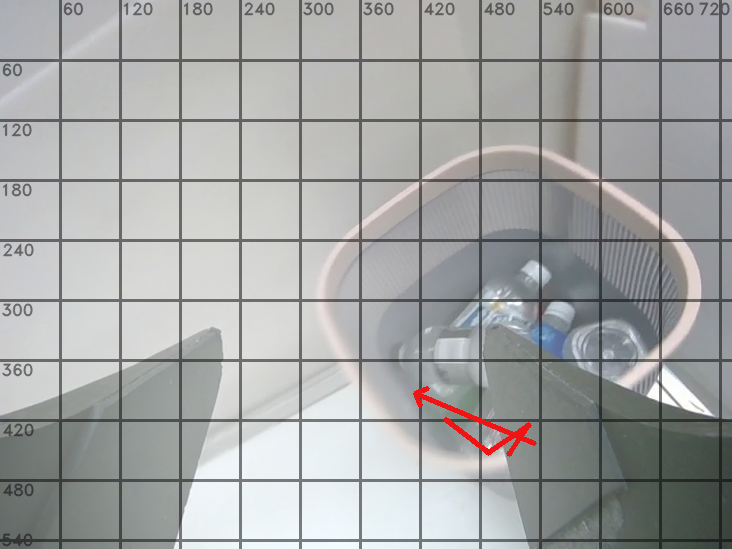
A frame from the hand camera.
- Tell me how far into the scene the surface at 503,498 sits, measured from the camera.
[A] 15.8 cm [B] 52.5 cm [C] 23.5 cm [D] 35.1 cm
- B
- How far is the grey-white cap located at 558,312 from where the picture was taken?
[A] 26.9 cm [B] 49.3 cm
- B
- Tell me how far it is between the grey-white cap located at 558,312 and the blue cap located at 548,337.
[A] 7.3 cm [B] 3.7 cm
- B
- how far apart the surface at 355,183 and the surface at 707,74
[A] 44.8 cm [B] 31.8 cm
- B
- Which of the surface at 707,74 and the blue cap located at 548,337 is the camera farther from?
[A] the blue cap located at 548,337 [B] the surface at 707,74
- A
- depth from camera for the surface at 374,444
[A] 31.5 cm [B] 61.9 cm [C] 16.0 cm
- B
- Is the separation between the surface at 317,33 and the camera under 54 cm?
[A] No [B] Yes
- B
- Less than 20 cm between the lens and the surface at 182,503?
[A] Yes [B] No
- A
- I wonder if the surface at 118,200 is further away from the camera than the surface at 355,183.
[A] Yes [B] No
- B
